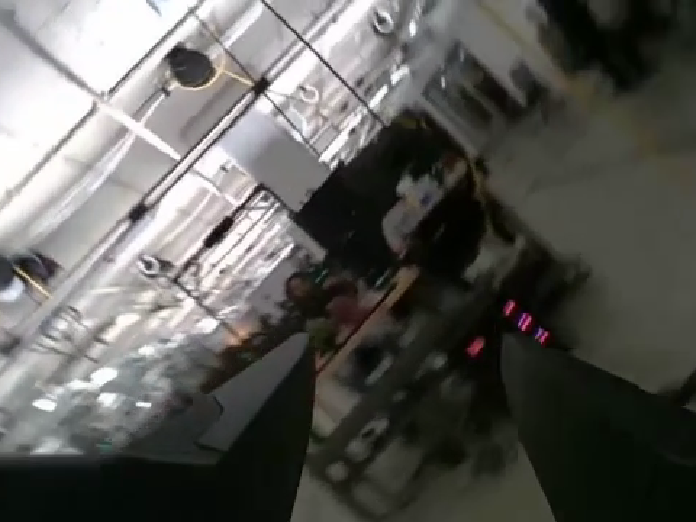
<question>Which of the spot at pixel <547, 81> or the spot at pixel <357, 428> is the shorter distance from the camera? Answer in a sentence.</question>
<answer>Of the spot at pixel <547, 81> and the spot at pixel <357, 428>, the one in front from the camera's view is the spot at pixel <357, 428>.</answer>
<question>Which of the spot at pixel <122, 331> or the spot at pixel <492, 483> is the shorter distance from the camera? Answer in a sentence.</question>
<answer>Between the spot at pixel <492, 483> and the spot at pixel <122, 331>, the nearer to the camera turns out to be the spot at pixel <492, 483>.</answer>
<question>What distance separates the spot at pixel <138, 215> from the camera (cm)? Answer in a sentence.</question>
<answer>The camera is separated from the spot at pixel <138, 215> by 349 centimeters.</answer>
<question>Under 200 centimeters from the camera, the spot at pixel <9, 142>? Yes or no?</question>
<answer>No.</answer>
<question>In this picture, how far from the camera is the spot at pixel <195, 206> (cm)? Answer in a sentence.</question>
<answer>The spot at pixel <195, 206> is at a depth of 362 centimeters.</answer>
